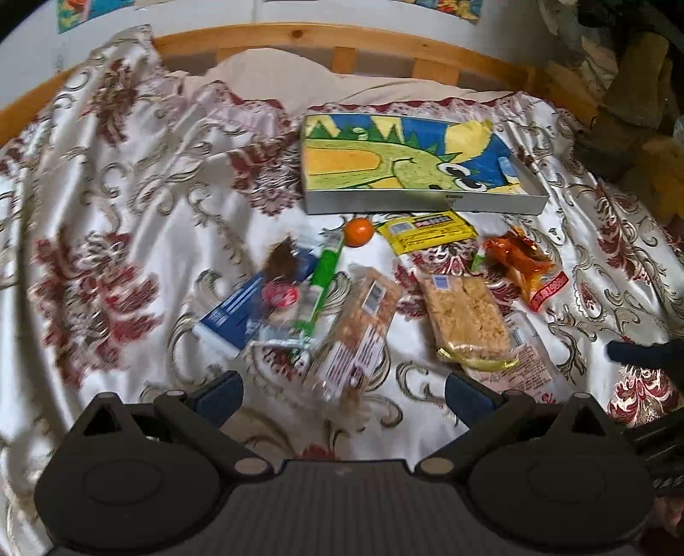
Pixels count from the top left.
The blue flat packet at (241, 308) or the pale pillow at (273, 71): which one is farther away from the camera?
Answer:
the pale pillow
camera to the yellow wrapped bar at (427, 231) longer than camera to the shallow tray at (410, 162)? Write 1 for yes and 0 for no.
Answer:
0
Find the depth of the spot at pixel (118, 111). (in centimeters) Roughly is fine.
Answer:
32 cm
What distance is there between the shallow tray at (410, 162) and the green tube-shaped stick at (323, 278) in centimeters? Roughly is fine.
Answer:
29 cm
